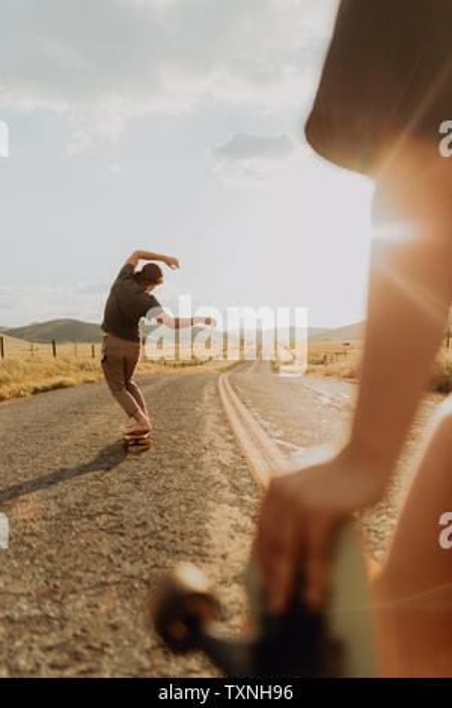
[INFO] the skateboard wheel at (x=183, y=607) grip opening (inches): 2.2
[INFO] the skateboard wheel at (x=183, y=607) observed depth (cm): 43.3
